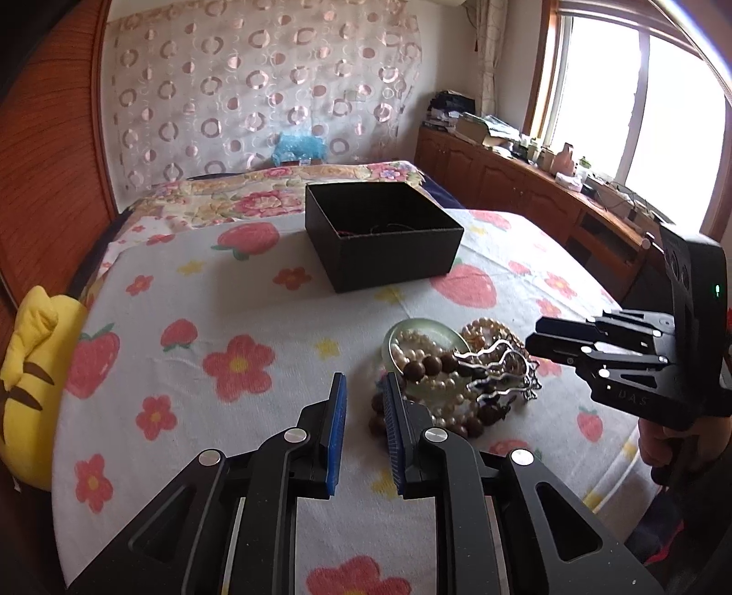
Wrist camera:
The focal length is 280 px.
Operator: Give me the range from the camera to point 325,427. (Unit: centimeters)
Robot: Around 8.2 cm.
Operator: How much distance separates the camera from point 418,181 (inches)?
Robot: Maybe 50.8 in.
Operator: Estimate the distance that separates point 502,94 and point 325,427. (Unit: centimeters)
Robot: Around 243.4 cm.
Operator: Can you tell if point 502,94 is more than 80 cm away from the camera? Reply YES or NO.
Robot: YES
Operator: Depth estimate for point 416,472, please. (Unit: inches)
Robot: 2.6 in or so.
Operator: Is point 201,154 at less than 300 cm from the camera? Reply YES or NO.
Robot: YES
